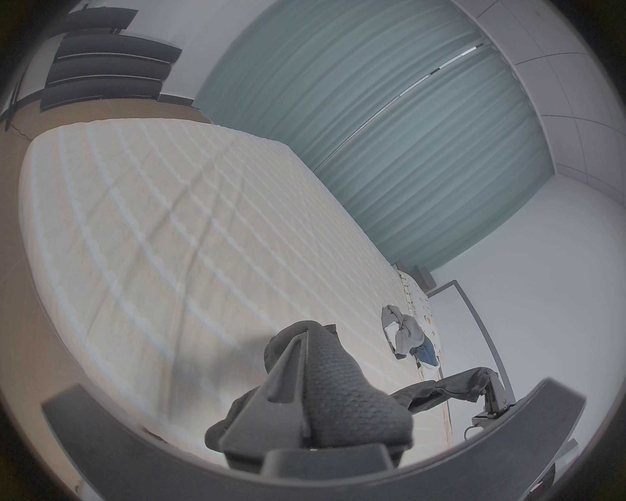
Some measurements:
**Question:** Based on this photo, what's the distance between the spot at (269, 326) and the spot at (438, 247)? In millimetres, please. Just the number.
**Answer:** 1958

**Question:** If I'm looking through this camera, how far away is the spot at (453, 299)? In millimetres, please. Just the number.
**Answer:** 1247

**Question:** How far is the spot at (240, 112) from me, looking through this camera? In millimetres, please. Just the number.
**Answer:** 1310

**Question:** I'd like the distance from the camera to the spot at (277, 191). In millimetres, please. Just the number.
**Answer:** 615

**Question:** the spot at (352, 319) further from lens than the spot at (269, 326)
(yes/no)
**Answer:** Yes

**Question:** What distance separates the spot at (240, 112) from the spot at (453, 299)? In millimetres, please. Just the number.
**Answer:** 2709

